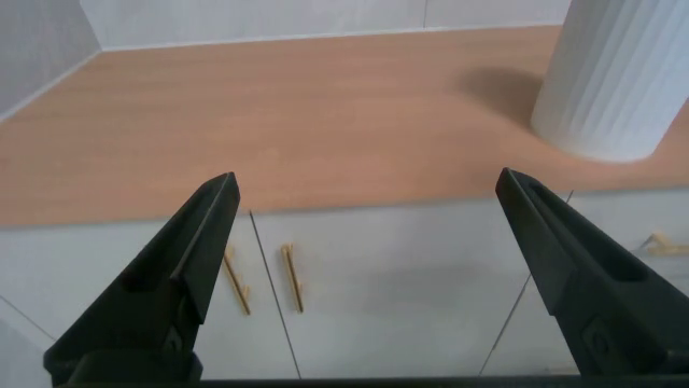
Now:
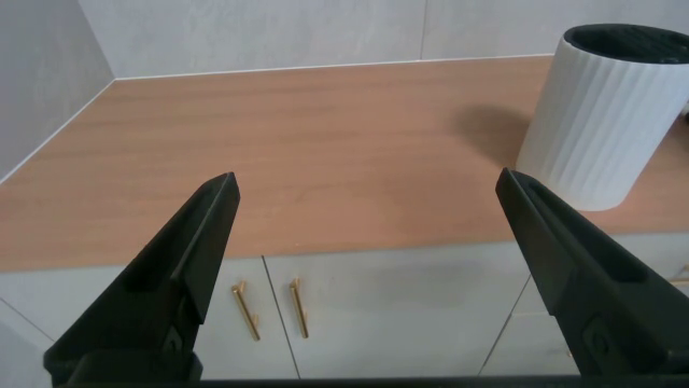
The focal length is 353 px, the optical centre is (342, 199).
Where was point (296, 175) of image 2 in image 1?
[290, 133]
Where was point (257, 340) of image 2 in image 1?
[247, 314]
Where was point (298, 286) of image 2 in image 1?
[292, 252]
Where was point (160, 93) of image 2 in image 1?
[149, 61]
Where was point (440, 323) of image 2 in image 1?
[447, 300]
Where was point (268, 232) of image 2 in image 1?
[257, 187]
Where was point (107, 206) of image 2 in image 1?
[82, 165]
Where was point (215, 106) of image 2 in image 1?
[206, 72]
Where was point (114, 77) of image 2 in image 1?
[101, 46]
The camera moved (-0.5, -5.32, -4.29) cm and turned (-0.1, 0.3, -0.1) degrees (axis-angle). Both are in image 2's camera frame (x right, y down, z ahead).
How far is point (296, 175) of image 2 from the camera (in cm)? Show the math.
In image 1: (290, 133)
Lens distortion: small
With the camera's turn undone = (290, 133) rotated by (0.1, -0.3, 0.1) degrees = (288, 132)
Parallax in y = 132 - 175 = -43 px
Pixels from centre = 132 - 199 = -67 px
Depth = (focal length * move down - pixels from centre * move ahead) / parallax = (353 * (-5.32) - (-67) * (-4.29)) / (-43) = (-1877.96 - 287.43) / (-43) = -2165.39 / (-43) = 50.4 cm
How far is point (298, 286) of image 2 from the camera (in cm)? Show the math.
In image 1: (292, 252)
Lens distortion: small
With the camera's turn undone = (292, 252) rotated by (0.1, -0.3, 0.1) degrees = (290, 251)
Parallax in y = 251 - 286 = -35 px
Pixels from centre = 251 - 199 = 52 px
Depth = (focal length * move down - pixels from centre * move ahead) / parallax = (353 * (-5.32) - 52 * (-4.29)) / (-35) = (-1877.96 - (-223.08)) / (-35) = -1654.88 / (-35) = 47.3 cm
